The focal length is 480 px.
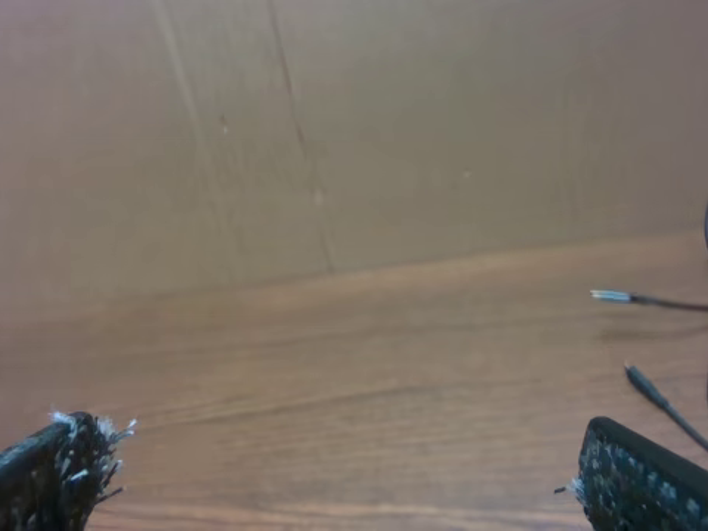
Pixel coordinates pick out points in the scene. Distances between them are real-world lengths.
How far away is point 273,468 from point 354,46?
454 mm

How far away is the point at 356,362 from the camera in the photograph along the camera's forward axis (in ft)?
1.52

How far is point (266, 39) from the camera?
56.5cm

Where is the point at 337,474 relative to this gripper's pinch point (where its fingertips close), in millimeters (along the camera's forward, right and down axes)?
(248, -11, 115)

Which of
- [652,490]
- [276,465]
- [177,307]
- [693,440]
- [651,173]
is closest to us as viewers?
[652,490]

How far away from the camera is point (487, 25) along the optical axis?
0.52 meters

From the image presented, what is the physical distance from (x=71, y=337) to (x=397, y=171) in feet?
1.66

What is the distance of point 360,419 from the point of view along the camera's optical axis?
38.9cm

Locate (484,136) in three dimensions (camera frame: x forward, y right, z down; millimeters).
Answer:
(568, 155, -153)

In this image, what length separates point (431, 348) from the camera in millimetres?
455

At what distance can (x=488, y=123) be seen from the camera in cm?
56.1

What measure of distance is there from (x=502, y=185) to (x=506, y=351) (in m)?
0.24

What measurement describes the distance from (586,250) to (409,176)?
0.752 ft

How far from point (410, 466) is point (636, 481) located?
27.7 centimetres

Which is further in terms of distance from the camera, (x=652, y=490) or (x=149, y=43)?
(x=149, y=43)

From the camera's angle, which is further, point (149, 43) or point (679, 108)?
point (149, 43)

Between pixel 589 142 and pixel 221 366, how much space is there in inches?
19.05

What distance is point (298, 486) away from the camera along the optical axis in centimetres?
34.0

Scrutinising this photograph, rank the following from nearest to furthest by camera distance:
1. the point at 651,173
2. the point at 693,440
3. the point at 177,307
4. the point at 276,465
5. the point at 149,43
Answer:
the point at 693,440 < the point at 276,465 < the point at 651,173 < the point at 149,43 < the point at 177,307

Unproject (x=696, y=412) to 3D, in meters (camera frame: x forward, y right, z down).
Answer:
(0.323, 0.232, 0.099)

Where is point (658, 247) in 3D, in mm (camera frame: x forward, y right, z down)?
(538, 343, -21)

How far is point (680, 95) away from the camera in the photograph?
515 millimetres

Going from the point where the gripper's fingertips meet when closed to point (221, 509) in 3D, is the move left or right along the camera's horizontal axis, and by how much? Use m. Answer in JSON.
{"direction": "left", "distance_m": 0.092}

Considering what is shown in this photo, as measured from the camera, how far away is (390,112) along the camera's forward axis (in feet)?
1.89

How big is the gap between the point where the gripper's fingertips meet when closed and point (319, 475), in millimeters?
277

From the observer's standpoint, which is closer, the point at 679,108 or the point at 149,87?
the point at 679,108

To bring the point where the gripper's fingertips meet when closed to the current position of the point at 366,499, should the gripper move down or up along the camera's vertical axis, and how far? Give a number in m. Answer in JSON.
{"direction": "down", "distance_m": 0.121}
